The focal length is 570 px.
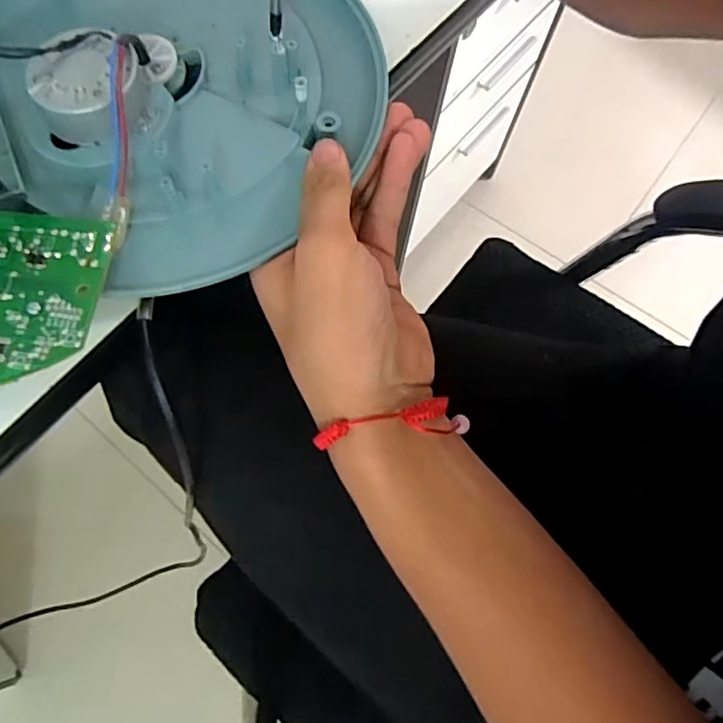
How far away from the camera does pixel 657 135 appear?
3.673ft

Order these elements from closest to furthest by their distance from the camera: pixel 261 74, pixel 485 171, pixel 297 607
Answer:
pixel 261 74 → pixel 297 607 → pixel 485 171

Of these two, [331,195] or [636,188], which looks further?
[636,188]

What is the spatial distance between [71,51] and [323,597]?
324mm

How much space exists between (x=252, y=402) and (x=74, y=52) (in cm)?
23.6

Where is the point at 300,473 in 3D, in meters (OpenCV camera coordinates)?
(-0.042, 0.072, 0.389)

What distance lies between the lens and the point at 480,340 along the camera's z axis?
448 mm

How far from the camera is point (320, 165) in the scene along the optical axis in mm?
248

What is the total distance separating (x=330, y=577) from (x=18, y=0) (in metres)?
0.39

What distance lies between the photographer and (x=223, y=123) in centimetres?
26.1

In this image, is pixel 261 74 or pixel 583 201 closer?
pixel 261 74

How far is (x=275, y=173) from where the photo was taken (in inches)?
10.07

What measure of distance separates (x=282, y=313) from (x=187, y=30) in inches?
6.84

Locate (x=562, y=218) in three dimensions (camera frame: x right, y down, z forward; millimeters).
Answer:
(408, -299, 1178)

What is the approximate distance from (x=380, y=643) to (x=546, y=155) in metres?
1.03

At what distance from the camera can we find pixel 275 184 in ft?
0.84

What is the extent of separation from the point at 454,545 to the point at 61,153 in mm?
239

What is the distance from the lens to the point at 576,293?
0.60m

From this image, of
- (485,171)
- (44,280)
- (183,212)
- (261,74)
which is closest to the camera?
(44,280)

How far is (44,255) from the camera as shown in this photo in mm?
220

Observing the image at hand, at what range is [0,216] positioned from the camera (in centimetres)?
22.4

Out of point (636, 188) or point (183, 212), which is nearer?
point (183, 212)

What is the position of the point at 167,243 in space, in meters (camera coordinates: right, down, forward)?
(-0.087, -0.053, 0.243)
